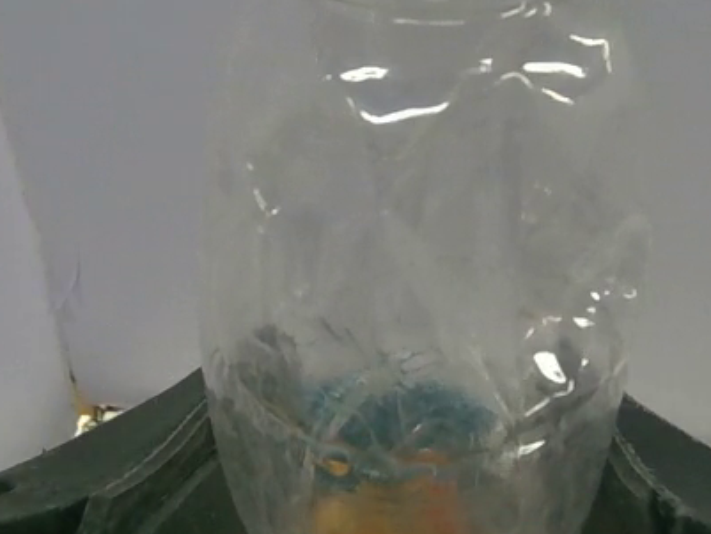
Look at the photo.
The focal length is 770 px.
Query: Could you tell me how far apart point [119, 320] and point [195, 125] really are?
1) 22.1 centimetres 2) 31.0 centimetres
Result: 1) 22.1 centimetres
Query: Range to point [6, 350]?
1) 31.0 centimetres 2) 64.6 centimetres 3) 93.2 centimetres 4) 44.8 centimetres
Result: 2) 64.6 centimetres
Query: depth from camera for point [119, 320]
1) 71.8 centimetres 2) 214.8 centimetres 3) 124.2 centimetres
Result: 1) 71.8 centimetres
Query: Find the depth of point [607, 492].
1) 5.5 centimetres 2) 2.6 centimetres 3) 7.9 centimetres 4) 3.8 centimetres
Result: 3) 7.9 centimetres
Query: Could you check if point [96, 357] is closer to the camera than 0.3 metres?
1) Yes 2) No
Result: 2) No
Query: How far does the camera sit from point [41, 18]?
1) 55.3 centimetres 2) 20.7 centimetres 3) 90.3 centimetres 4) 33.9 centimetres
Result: 1) 55.3 centimetres
